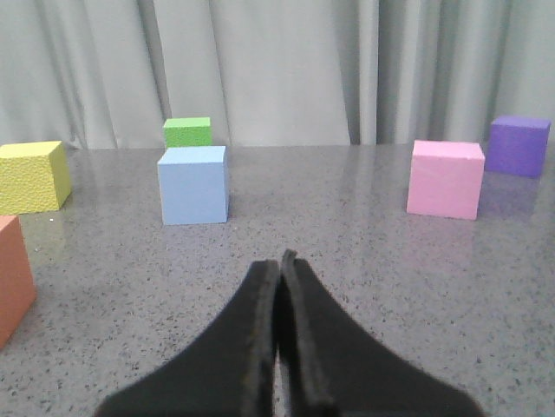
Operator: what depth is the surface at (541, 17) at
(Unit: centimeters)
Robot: 65.1 cm
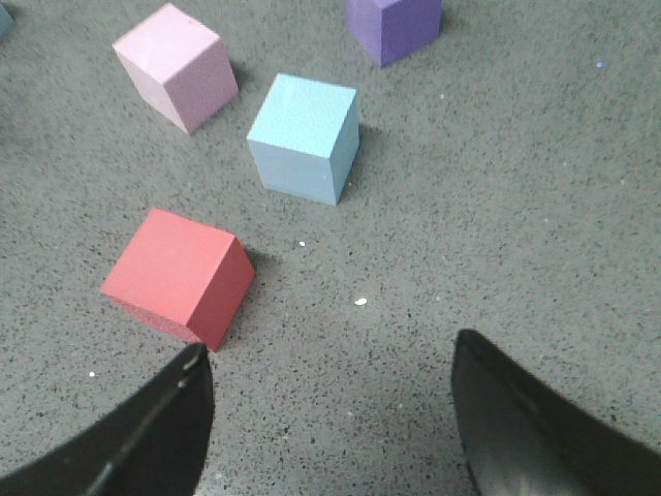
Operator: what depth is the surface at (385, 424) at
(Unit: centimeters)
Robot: 31.1 cm
